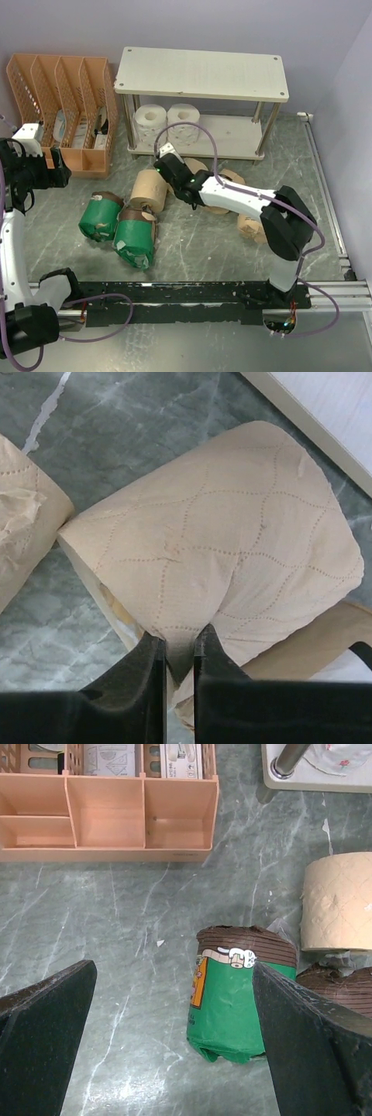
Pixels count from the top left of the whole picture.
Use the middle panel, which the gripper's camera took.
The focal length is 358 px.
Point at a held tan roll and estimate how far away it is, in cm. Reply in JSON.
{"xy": [213, 553], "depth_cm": 13.6}
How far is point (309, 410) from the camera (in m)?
0.196
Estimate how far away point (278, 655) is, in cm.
22.5
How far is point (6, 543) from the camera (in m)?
0.134
